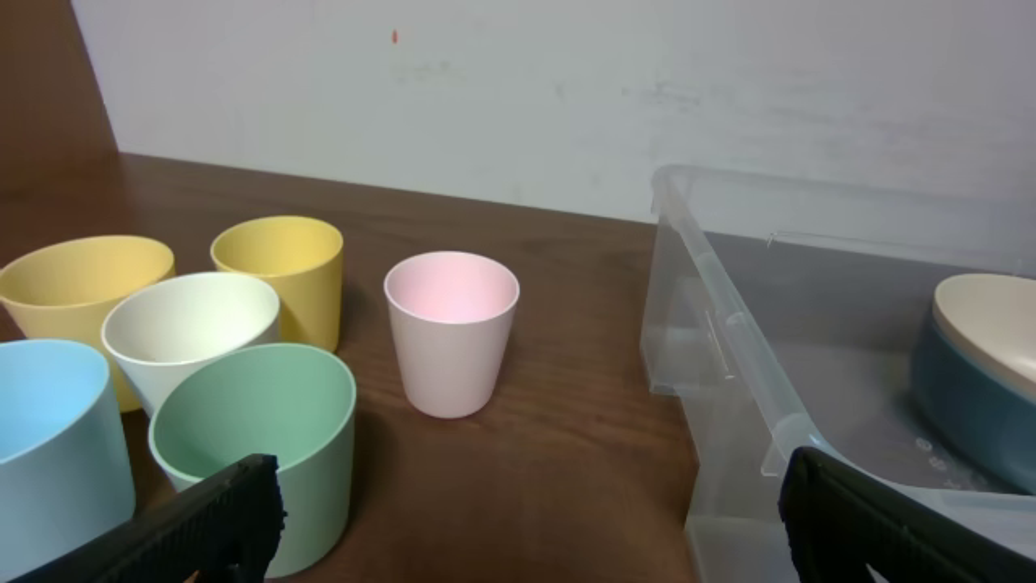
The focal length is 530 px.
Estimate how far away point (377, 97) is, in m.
0.578
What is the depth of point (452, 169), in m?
0.610
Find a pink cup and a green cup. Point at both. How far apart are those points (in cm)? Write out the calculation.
Pink cup: at (450, 290), depth ≈ 34.2 cm
Green cup: at (264, 402), depth ≈ 25.4 cm
Gap across the image ≈ 9.6 cm
Depth gap = 34.2 - 25.4 = 8.8 cm
Total distance = sqrt(gap across the image^2 + depth gap^2) = sqrt(9.6^2 + 8.8^2) = 13.0 cm
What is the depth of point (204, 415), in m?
0.233
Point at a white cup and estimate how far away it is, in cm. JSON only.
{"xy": [203, 314], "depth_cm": 29.1}
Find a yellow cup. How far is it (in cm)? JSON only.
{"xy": [67, 282], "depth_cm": 30.3}
